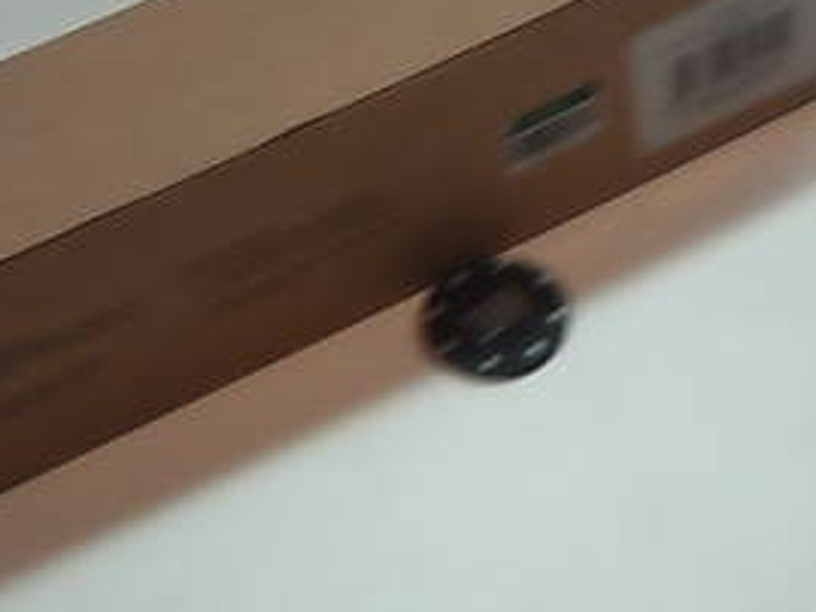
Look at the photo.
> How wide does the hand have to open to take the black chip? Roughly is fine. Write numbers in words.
thirty-six millimetres
